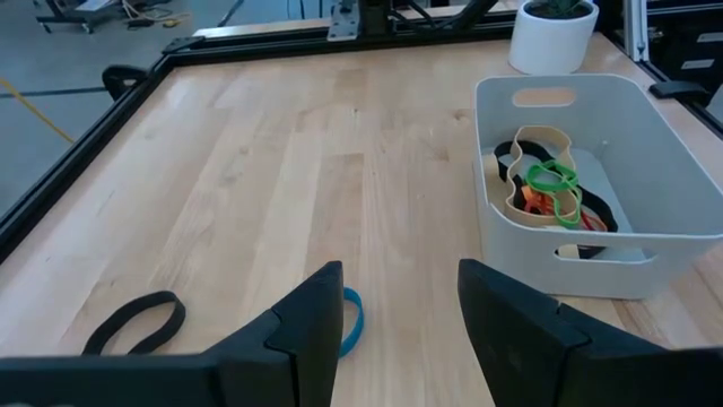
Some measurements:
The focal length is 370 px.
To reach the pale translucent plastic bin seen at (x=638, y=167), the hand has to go right.
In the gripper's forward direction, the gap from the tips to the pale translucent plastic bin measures 0.197 meters.
